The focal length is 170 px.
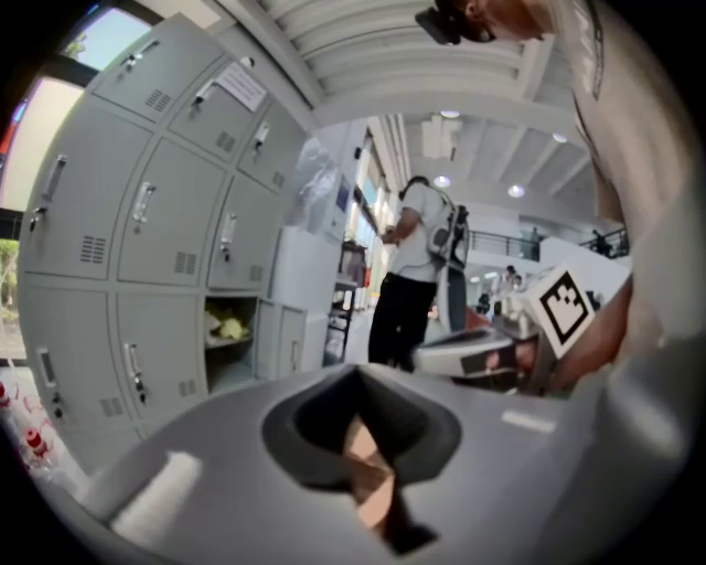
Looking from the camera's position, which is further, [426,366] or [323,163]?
[323,163]

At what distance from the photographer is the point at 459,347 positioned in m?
0.141

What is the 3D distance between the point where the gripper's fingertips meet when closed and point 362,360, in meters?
1.815

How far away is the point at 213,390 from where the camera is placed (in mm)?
505

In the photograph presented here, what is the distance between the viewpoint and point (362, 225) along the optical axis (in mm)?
3706

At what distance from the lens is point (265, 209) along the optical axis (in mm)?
652

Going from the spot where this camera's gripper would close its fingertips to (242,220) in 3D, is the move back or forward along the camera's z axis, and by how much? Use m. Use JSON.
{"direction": "forward", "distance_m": 0.449}

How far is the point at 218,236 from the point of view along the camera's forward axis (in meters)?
0.482

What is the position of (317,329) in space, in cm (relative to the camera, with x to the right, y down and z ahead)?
(-24.8, 31.0, 106.4)

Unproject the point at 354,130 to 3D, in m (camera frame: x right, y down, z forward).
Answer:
(-0.001, -2.413, 2.096)

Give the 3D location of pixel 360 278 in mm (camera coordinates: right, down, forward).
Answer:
(82, -60, 2494)

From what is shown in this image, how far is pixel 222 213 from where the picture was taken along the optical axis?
0.476 metres

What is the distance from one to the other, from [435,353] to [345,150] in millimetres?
2684

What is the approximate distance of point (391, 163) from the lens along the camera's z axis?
14.799 ft

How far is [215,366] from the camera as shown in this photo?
65.7 centimetres

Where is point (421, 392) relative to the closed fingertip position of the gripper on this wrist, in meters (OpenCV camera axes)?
(0.022, -0.004, -0.046)

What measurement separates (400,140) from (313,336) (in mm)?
5455

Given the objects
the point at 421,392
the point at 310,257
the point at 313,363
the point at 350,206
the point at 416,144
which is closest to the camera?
the point at 421,392

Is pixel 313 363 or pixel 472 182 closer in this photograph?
pixel 313 363

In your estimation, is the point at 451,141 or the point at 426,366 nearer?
the point at 426,366

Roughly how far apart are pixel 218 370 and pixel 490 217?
8161 mm

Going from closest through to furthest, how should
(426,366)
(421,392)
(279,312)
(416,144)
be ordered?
1. (421,392)
2. (426,366)
3. (279,312)
4. (416,144)

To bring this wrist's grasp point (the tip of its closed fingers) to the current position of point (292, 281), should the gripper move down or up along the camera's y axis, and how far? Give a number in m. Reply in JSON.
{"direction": "up", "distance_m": 0.057}

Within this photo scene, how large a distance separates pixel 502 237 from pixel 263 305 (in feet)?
25.966

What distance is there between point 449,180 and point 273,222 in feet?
21.588

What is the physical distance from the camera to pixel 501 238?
204.92 inches

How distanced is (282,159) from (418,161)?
5842 millimetres
